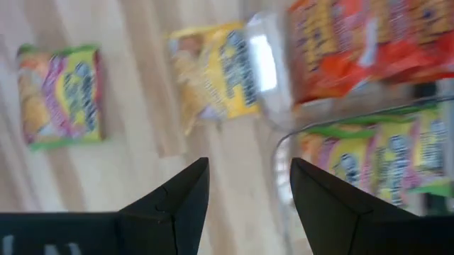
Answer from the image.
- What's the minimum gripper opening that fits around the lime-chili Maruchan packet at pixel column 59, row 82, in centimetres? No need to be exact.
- 10 centimetres.
